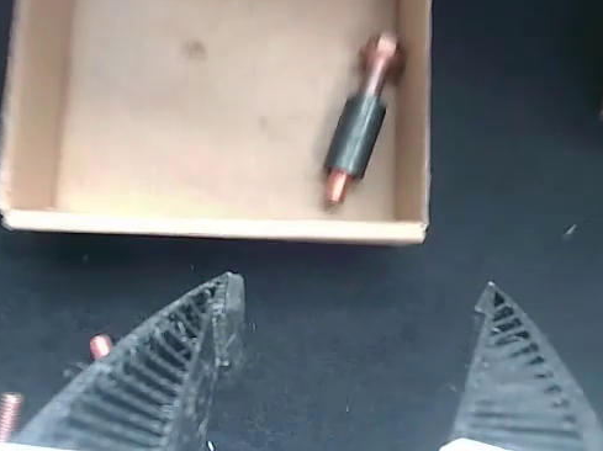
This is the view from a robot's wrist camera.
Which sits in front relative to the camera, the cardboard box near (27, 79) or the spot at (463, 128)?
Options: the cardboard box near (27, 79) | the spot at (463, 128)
the cardboard box near (27, 79)
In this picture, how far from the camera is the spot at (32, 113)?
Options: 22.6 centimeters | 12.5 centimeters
22.6 centimeters
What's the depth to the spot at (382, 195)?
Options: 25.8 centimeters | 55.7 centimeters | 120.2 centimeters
25.8 centimeters
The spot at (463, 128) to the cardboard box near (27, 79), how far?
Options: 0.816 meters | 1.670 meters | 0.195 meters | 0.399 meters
0.195 meters
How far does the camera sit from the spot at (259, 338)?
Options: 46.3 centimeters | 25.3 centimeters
25.3 centimeters
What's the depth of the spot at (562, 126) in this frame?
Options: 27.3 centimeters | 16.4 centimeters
27.3 centimeters
